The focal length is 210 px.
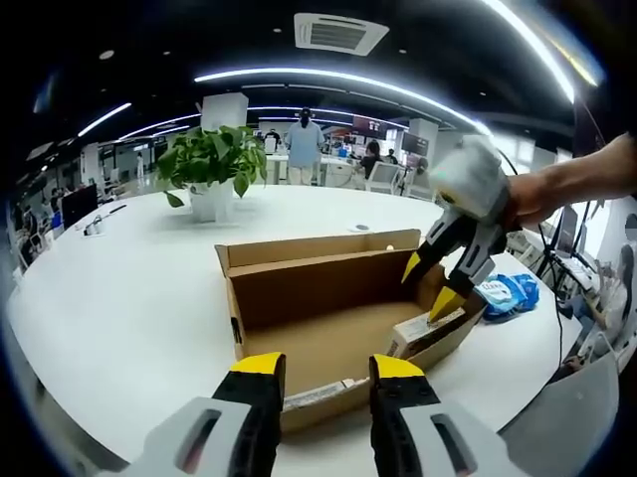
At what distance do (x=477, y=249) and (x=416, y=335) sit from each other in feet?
0.374

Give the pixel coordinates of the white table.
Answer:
(119,298)

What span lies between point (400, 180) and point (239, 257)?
3073 millimetres

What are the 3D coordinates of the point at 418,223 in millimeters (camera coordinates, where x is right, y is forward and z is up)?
(353, 758, 138)

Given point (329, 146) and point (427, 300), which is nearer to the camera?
point (427, 300)

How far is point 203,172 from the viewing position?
1.430 feet

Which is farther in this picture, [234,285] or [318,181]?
[318,181]

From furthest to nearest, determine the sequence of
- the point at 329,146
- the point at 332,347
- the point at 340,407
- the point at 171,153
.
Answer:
the point at 329,146 → the point at 171,153 → the point at 332,347 → the point at 340,407

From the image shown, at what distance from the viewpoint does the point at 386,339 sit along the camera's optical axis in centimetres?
26.9

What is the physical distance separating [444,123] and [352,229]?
5621 mm

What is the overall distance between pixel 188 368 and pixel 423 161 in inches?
131.43

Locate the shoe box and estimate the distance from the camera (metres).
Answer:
[329, 318], 0.295 metres

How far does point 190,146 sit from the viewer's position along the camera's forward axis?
411 mm

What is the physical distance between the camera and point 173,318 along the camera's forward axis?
0.244 meters

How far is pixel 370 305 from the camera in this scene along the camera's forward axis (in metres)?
0.328

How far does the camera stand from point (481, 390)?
187mm

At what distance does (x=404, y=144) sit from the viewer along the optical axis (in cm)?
289.9

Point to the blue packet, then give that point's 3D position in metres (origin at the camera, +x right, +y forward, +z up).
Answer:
(507, 294), at (0.389, 0.327, -0.079)

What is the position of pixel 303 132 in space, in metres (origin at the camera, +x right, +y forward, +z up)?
(-0.322, 2.332, 1.617)

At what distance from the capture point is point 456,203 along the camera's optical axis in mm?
179
